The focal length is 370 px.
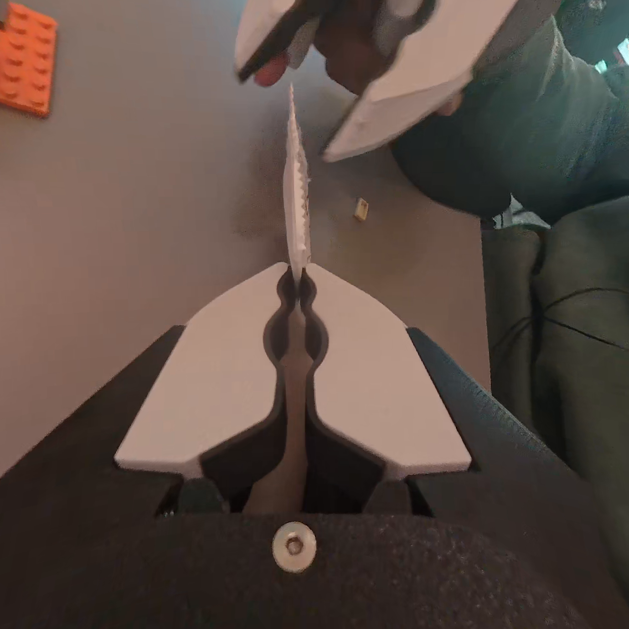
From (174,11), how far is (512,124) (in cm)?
25.8

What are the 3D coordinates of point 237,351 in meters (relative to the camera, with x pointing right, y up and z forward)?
(-0.018, -0.008, 0.087)

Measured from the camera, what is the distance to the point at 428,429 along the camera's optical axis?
0.236 ft

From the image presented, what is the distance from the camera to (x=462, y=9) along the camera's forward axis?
0.12 m

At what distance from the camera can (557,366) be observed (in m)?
0.27

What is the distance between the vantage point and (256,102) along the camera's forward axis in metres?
0.21

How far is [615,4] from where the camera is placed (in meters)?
0.81

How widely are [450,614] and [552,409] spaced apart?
0.886 feet

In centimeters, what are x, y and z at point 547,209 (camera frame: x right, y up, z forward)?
(23.7, 11.0, 38.0)

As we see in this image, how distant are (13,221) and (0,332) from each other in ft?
0.13

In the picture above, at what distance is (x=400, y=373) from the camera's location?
3.27 inches

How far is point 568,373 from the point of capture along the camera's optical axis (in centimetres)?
26.1

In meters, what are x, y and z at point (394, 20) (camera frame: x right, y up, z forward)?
(0.035, 0.131, 0.157)

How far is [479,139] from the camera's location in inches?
12.02

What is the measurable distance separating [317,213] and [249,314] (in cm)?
13.9

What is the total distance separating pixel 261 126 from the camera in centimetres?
21.0
